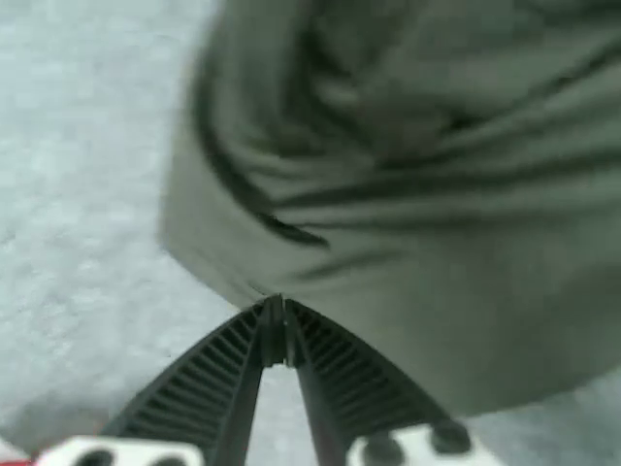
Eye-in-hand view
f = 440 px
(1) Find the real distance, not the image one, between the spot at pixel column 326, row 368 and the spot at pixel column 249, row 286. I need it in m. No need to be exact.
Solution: Straight line: 0.13 m.
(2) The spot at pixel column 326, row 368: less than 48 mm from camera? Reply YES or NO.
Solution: NO
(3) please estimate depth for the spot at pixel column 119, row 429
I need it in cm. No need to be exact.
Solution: Maybe 8 cm.
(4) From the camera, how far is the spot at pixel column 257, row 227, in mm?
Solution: The depth is 206 mm.
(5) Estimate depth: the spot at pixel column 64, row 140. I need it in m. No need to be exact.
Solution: I'd say 0.22 m.
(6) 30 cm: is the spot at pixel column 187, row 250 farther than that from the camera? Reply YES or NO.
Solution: NO
